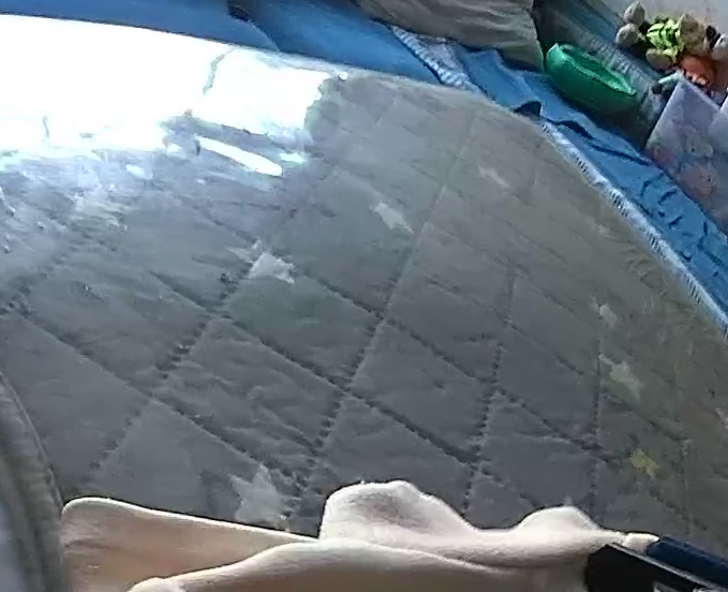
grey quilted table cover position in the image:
<255, 290>
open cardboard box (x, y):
no open cardboard box in view
